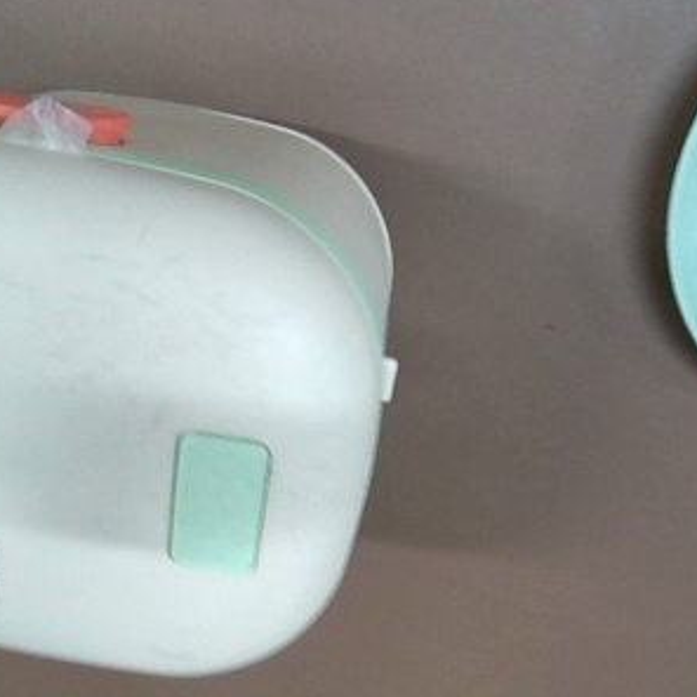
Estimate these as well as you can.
Query: When the lid and the button near x=222, y=502 are slid together sideways, which edge of the lid makes contact, left or right?
Result: Right.
Query: In an unaltered print of this photo, which half, right or left, should you tell a friend to check for the lid?
Result: Left.
Query: If a marble started at the button near x=222, y=502 and rolled straight toward the right edge of the photo, would it cross the photo's centre line?
Result: Yes.
Query: Which has less clearance from the photo's bottom edge, the button near x=222, y=502 or the lid?
Result: The button.
